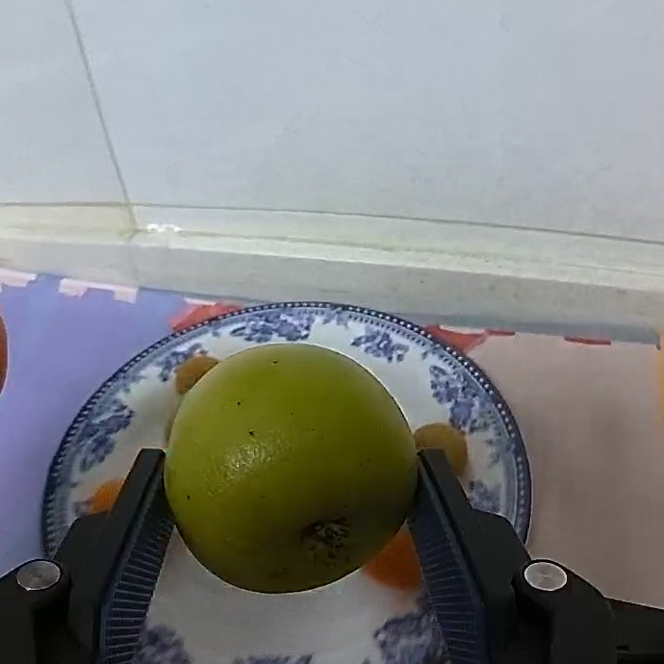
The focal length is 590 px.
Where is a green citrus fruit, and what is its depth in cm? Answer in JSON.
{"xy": [290, 463], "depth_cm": 9.3}
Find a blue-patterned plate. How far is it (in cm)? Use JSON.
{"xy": [225, 650], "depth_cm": 19.7}
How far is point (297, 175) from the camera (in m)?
0.30
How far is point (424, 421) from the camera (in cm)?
26.9
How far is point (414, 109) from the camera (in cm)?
25.7
